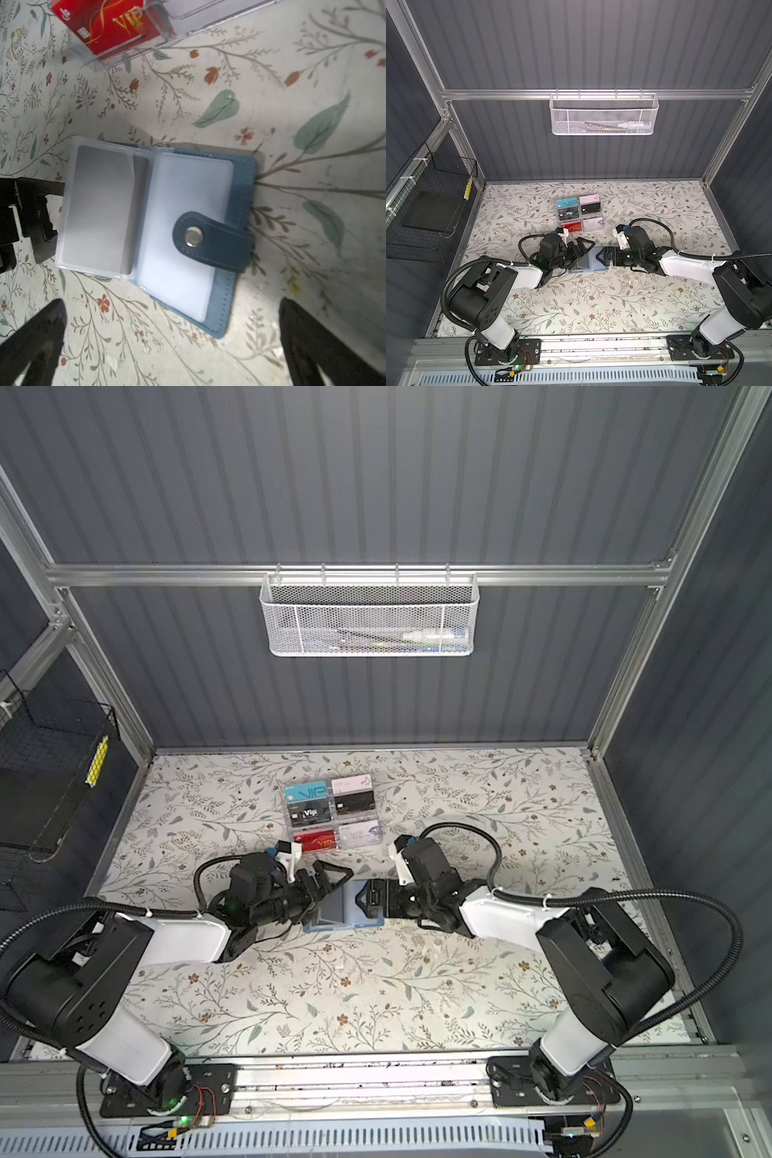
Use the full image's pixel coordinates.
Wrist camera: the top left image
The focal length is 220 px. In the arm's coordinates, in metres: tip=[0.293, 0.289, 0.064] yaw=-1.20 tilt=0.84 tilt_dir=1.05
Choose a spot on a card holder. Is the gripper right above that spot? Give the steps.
Card holder: pixel (240, 174)
Spot straight below the gripper: (216, 286)
Offset right in the picture ≈ 0.020 m
Offset up in the picture ≈ 0.063 m
Picture right, in the arm's axes = (cos(yaw), sin(yaw)) = (cos(-1.20), sin(-1.20)) = (0.362, -0.932)
Picture up, in the arm's axes = (-sin(yaw), cos(yaw)) = (0.932, 0.362)
Move = offset right × picture right + offset up × picture up = 0.020 × (0.362, -0.932) + 0.063 × (0.932, 0.362) = (0.066, 0.004) m
Target = tip + move = (0.293, 0.289) + (0.066, 0.004) = (0.359, 0.293) m
Distance to move = √(0.066² + 0.004²) = 0.066 m
Lined up (within 0.02 m)? 0.066 ≥ 0.02, so no
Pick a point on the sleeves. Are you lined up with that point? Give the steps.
Sleeves: pixel (177, 267)
Spot straight below the gripper: (216, 286)
Offset right in the picture ≈ -0.024 m
Offset up in the picture ≈ 0.009 m
Picture right, in the arm's axes = (cos(yaw), sin(yaw)) = (cos(-1.20), sin(-1.20)) = (0.362, -0.932)
Picture up, in the arm's axes = (-sin(yaw), cos(yaw)) = (0.932, 0.362)
Move = offset right × picture right + offset up × picture up = -0.024 × (0.362, -0.932) + 0.009 × (0.932, 0.362) = (0.000, 0.026) m
Target = tip + move = (0.293, 0.289) + (0.000, 0.026) = (0.293, 0.315) m
Distance to move = √(0.000² + 0.026²) = 0.026 m
Lined up (within 0.02 m)? 0.026 ≥ 0.02, so no
